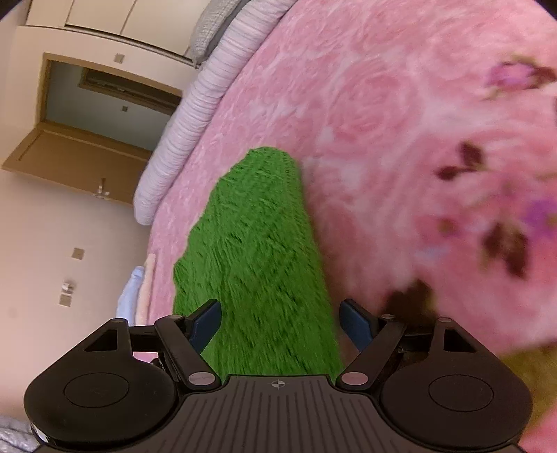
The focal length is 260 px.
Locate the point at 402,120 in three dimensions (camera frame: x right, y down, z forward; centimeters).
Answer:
(8.5, -8.5, 15.2)

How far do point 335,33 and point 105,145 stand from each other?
99.70 inches

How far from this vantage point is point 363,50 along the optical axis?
0.213m

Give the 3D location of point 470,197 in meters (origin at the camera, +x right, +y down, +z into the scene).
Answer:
(0.095, -0.022, 0.103)

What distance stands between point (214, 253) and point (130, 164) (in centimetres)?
242.6

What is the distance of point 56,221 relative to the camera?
1.519 metres

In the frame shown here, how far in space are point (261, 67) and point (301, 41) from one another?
154 mm

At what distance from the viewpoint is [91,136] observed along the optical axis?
1933mm

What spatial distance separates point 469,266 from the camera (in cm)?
9.7

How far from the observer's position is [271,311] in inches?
5.79

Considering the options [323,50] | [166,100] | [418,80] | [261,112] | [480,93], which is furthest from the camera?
[166,100]

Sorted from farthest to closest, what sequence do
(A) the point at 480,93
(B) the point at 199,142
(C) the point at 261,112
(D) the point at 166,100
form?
(D) the point at 166,100 > (B) the point at 199,142 > (C) the point at 261,112 > (A) the point at 480,93

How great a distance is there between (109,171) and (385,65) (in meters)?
2.378

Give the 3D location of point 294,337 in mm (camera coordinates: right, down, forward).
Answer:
(8, 50, 132)

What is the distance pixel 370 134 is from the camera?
6.95 inches

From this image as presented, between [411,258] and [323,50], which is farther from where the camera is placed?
[323,50]

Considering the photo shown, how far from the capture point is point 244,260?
17.8cm

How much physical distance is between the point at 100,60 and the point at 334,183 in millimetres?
2452

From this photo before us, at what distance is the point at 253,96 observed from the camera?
47.7 cm

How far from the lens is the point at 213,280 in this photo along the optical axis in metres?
0.199

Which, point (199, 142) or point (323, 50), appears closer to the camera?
point (323, 50)

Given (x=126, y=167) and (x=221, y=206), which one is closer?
(x=221, y=206)

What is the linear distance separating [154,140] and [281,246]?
144.93 inches
